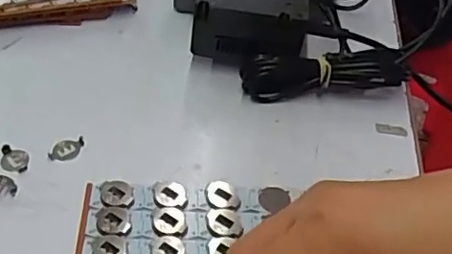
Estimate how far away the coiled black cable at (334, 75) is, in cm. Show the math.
Edges: (241, 80), (409, 71)
Physical size: about 11.5 cm
Size in the image = sqrt((409 - 241)^2 + (80 - 71)^2) = 168 px
Focal length: about 580 px
Depth = focal length * physical size / size in the image = 580 * 11.5 / 168 = 39.7 cm
